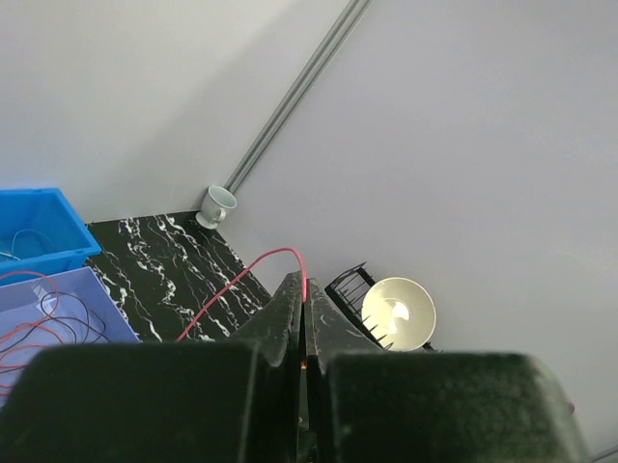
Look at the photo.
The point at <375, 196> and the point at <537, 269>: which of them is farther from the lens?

That's the point at <375, 196>.

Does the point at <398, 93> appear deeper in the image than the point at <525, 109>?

Yes.

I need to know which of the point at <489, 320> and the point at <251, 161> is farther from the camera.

I think the point at <251, 161>.

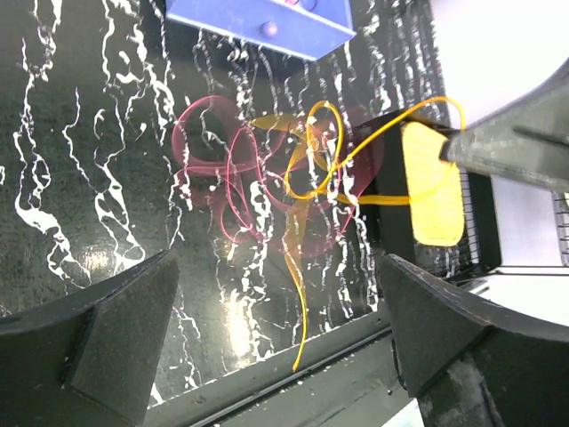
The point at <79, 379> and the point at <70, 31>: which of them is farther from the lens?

That's the point at <70, 31>.

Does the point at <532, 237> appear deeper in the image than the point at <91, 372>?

Yes.

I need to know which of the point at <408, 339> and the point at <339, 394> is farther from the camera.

I think the point at <339, 394>.

